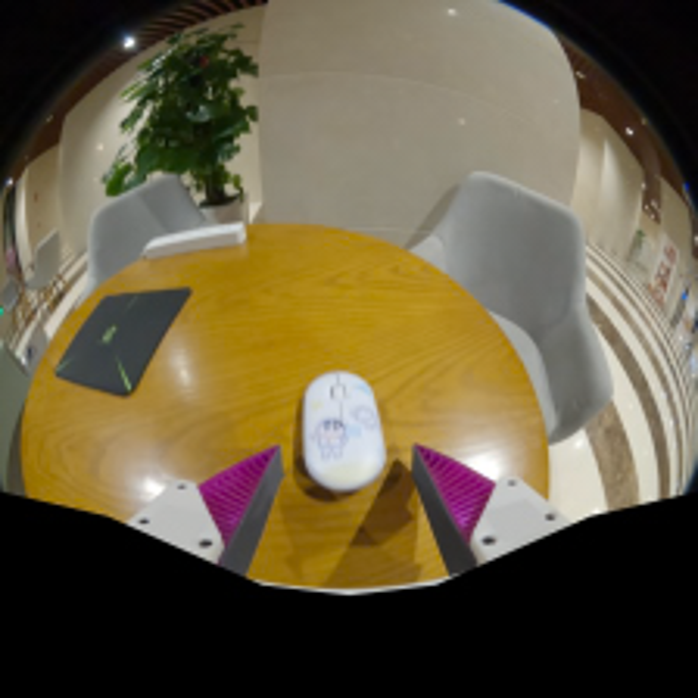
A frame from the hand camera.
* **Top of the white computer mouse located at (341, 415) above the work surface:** 28 millimeters
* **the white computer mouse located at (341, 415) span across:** 58 millimeters
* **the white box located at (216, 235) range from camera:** 441 millimeters
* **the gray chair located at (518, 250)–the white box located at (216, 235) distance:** 902 millimeters
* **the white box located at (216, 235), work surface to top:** 29 millimeters
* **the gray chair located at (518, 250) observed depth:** 762 millimeters
